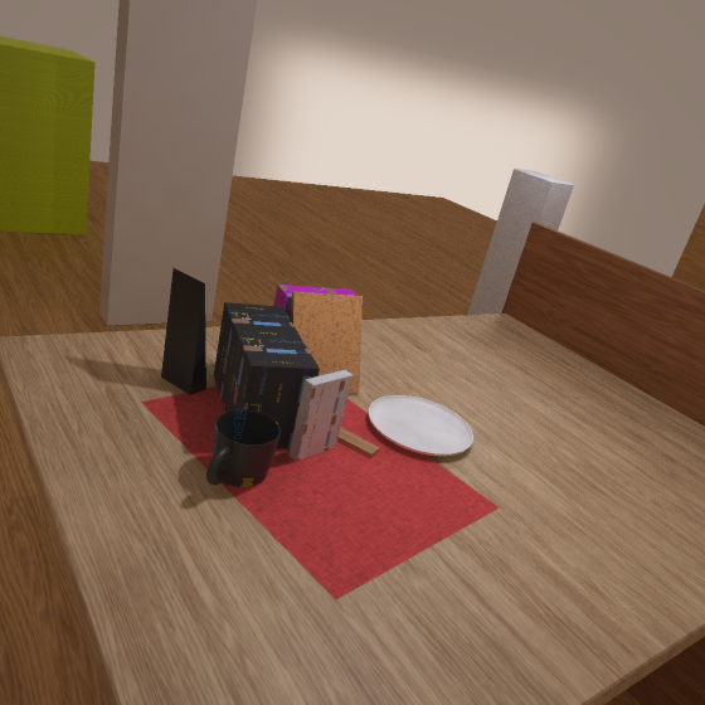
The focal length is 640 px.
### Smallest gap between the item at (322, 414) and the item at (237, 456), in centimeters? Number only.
4

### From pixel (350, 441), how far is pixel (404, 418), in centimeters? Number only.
13

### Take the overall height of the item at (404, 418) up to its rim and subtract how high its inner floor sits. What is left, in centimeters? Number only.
1

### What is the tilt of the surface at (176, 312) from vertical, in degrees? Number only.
0

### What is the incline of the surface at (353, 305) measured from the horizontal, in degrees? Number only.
65

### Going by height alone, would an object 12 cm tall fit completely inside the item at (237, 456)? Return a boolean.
False

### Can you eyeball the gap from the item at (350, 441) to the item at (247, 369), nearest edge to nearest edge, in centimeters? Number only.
3

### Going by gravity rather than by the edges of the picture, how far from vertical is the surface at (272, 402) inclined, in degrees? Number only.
0

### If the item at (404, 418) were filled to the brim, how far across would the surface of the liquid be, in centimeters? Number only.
15

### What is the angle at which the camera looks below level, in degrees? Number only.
24

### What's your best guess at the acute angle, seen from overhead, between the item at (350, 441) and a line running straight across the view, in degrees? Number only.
31

